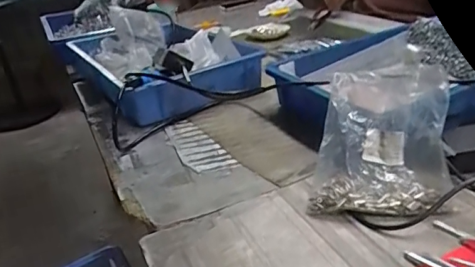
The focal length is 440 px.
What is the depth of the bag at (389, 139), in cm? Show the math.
Endpoints: (401, 42), (401, 215)
Physical size ≈ 20.7 cm
Size in pixels = 215 - 42 = 173 px
Depth = focal length * physical size / size in pixels = 440 * 20.7 / 173 = 52.6 cm
